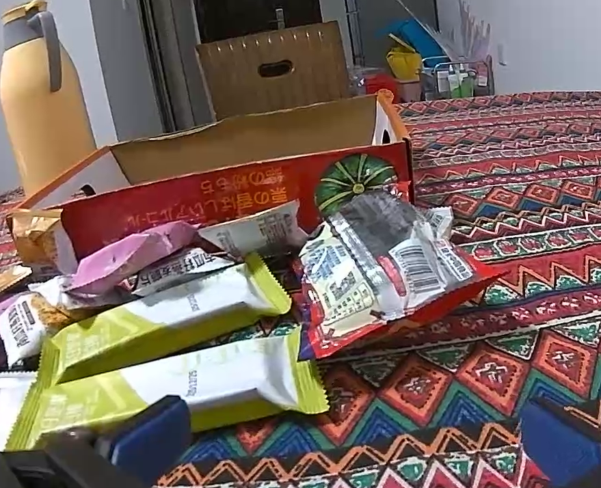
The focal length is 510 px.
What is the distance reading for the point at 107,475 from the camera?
7.3 cm

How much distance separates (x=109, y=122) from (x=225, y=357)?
116.43 inches

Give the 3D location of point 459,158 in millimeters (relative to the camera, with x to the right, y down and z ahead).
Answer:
(164, -91, 511)

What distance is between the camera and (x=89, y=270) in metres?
0.299

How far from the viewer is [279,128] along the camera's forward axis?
0.559 m

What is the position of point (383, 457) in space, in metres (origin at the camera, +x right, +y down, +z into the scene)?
(0.031, 0.082, 0.181)

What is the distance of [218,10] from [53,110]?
448.2cm

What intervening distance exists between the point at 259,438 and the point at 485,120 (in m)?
0.576

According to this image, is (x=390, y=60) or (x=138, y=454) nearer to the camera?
(x=138, y=454)

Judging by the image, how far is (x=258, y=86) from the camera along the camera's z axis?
131.3 centimetres

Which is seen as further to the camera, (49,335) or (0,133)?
(0,133)

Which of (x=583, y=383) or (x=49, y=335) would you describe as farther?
(x=49, y=335)

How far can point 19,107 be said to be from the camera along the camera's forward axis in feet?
2.235

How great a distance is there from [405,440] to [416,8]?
126.88 inches

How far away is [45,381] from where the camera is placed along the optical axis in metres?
0.245

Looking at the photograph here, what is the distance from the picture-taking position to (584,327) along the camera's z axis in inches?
8.91

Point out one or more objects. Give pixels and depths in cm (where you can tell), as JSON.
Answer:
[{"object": "green-and-white bars", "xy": [179, 383]}, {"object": "open red carton", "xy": [234, 191], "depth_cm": 35.3}]

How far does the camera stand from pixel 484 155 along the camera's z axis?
0.507 m
